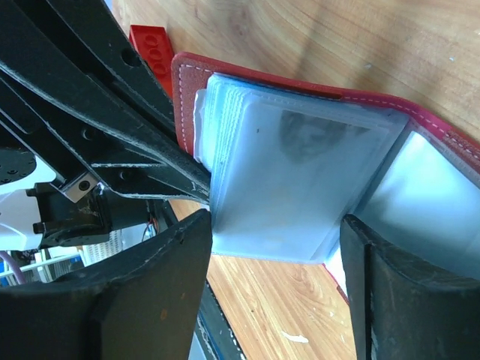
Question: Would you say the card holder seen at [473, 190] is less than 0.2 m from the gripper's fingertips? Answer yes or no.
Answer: Yes.

